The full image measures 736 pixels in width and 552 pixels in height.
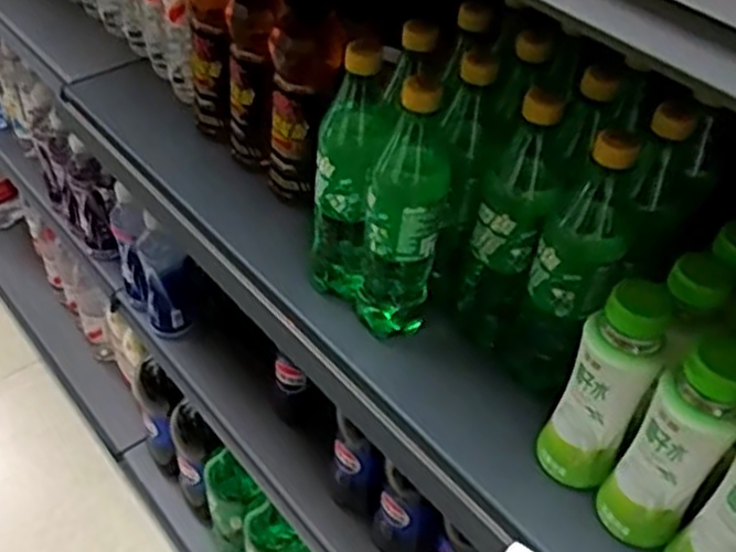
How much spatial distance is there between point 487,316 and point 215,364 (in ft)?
1.871

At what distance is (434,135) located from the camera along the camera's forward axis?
632 mm

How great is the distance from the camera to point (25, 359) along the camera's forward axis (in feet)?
5.872

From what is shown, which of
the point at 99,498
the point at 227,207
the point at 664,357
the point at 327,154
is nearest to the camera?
the point at 664,357

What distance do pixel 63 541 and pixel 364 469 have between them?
0.913 metres

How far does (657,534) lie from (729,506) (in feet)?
0.288

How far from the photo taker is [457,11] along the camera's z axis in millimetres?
658

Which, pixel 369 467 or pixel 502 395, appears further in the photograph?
pixel 369 467

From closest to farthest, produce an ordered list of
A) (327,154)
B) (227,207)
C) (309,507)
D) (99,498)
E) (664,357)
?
(664,357) → (327,154) → (227,207) → (309,507) → (99,498)

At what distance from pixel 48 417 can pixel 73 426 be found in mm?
66

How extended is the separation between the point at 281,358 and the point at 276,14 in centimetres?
43.2

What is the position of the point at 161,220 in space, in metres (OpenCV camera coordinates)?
(-0.271, -0.073, 1.031)

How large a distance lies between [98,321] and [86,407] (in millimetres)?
219

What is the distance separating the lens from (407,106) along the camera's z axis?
1.830 ft

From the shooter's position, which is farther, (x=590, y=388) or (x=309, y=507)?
(x=309, y=507)

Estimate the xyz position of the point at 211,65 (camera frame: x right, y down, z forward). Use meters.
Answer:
(-0.167, -0.225, 0.839)

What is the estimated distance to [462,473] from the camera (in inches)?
26.17

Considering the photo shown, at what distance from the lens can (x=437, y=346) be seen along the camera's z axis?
716mm

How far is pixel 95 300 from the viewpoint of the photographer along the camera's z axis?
5.164ft

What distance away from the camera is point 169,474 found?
57.36 inches

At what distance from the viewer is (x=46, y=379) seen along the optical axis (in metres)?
1.753

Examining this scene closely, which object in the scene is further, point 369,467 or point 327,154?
point 369,467

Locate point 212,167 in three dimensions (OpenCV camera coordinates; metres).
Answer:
(-0.182, -0.127, 0.919)
